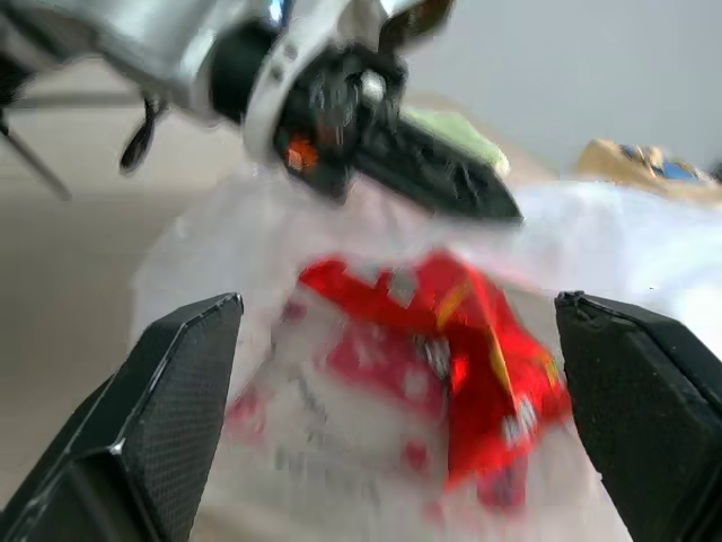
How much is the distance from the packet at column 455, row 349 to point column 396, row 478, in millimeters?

73

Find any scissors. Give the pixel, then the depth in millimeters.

Can't see any scissors.

